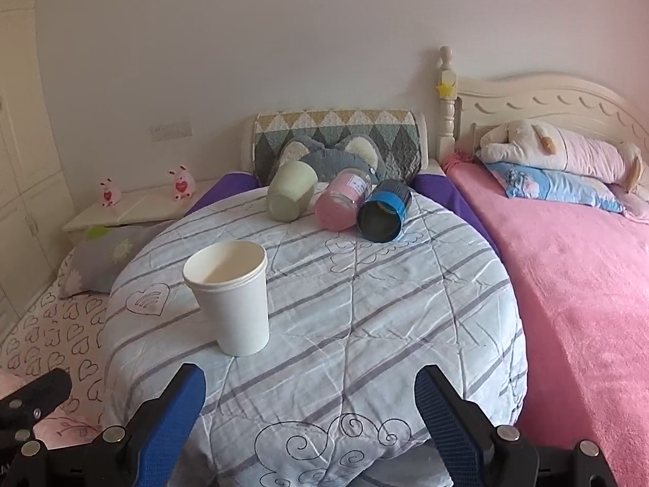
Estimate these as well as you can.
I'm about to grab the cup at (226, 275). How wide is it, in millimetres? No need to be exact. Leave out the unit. 59
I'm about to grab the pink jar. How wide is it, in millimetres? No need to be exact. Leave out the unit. 57
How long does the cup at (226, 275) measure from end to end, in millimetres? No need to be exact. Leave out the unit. 106
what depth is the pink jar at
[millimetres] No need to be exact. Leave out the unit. 461
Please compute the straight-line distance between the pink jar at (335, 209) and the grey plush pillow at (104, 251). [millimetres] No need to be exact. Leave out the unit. 1119
